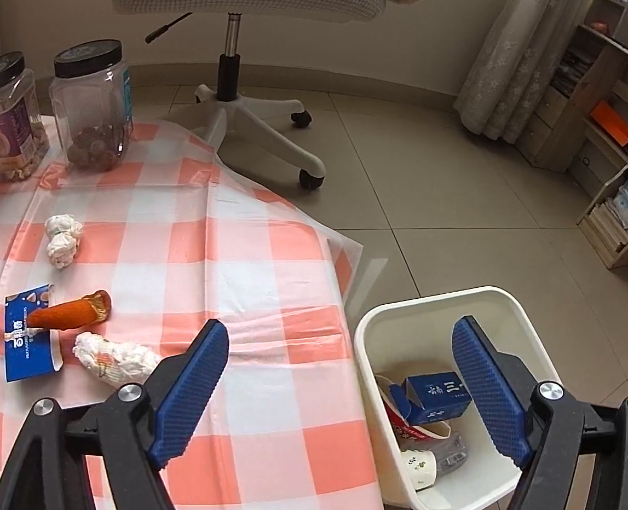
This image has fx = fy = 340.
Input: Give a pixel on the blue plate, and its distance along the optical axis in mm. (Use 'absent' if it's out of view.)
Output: absent
Input: depth of the point at (508, 366)
Output: about 81 mm
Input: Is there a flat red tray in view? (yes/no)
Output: no
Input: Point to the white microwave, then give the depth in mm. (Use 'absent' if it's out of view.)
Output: absent
Input: Give a pixel on the white bin, and its distance along the optical axis in mm. (Use 'absent' if it's out of view.)
Output: (523, 319), 347 mm
Input: Of the two, the checked cloth at pixel (216, 256) and the point at (233, 448), which one is farther back? (Use 'absent' if it's out of view.)
Output: the checked cloth at pixel (216, 256)
Input: From the camera, how far is the point at (569, 247)?
Output: about 932 mm
